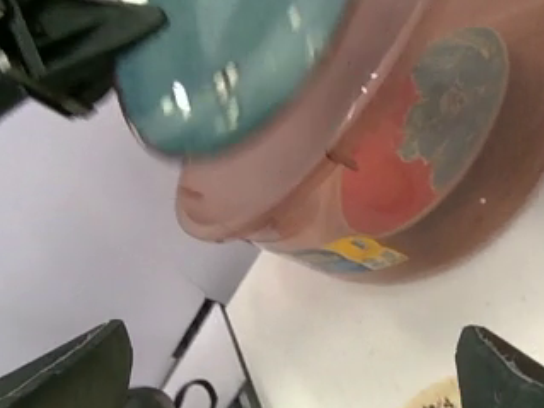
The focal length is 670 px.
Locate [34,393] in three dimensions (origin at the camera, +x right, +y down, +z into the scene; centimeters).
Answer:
(-3.6, 2.9, 10.1)

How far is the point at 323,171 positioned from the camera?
0.418 m

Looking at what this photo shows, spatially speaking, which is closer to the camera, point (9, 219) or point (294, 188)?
point (294, 188)

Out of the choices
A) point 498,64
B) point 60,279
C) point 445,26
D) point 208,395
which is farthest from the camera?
point 60,279

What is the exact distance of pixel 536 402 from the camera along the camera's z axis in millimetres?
94

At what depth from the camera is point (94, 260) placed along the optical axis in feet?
2.807

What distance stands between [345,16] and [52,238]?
24.82 inches

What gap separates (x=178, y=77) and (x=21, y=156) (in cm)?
47.2

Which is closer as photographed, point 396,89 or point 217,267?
point 396,89

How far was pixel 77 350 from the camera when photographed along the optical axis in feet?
0.401

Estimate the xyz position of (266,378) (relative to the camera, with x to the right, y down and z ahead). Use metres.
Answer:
(-0.005, 0.180, 0.681)

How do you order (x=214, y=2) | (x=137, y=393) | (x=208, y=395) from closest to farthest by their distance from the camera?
(x=214, y=2) < (x=137, y=393) < (x=208, y=395)

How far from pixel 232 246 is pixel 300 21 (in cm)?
60.6

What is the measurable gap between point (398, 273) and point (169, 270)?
0.421m

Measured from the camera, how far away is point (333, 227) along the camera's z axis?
489mm

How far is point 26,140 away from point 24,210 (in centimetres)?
8.5

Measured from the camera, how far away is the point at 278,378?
2.163 ft

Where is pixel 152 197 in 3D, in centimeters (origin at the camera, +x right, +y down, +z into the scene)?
(-14.6, -0.7, 84.6)

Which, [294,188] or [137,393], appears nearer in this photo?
[294,188]

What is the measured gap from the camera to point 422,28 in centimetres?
38.7

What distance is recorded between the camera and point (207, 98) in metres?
0.359

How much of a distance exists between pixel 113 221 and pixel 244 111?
0.548 m

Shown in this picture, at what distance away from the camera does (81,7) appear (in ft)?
1.387
